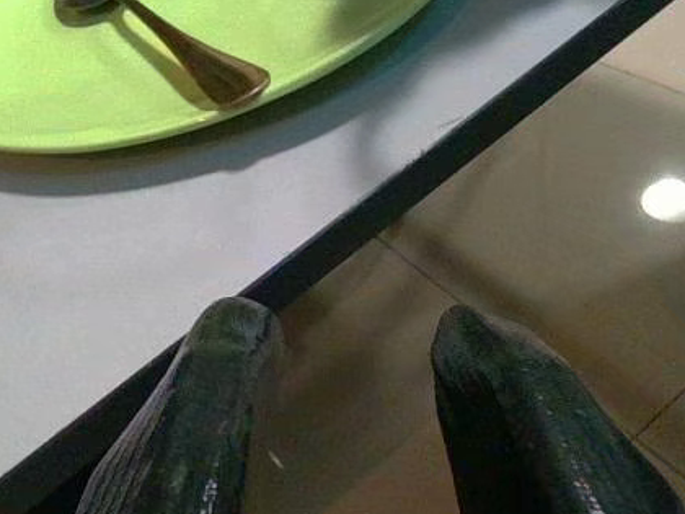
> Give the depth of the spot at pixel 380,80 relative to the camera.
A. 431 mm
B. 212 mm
B.
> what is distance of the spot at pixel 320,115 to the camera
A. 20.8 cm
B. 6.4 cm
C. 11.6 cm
A.
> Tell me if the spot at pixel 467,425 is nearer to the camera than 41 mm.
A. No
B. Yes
A.
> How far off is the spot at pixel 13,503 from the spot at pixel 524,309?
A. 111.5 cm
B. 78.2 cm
B.
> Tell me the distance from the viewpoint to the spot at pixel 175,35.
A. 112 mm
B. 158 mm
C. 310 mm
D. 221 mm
D.
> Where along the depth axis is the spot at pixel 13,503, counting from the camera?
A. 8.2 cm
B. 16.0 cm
B.
